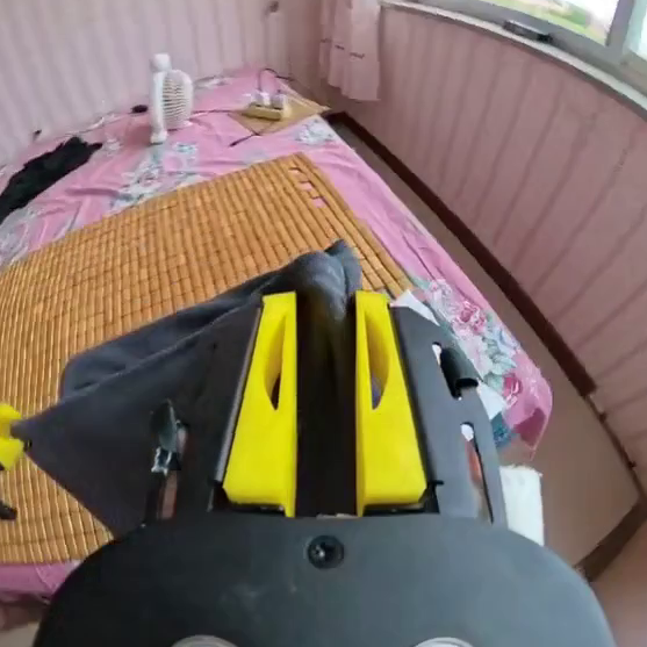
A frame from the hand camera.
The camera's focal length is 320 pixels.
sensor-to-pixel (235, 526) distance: 5.0 centimeters.
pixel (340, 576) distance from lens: 4.3 centimeters.
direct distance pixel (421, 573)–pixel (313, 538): 1.9 centimeters.
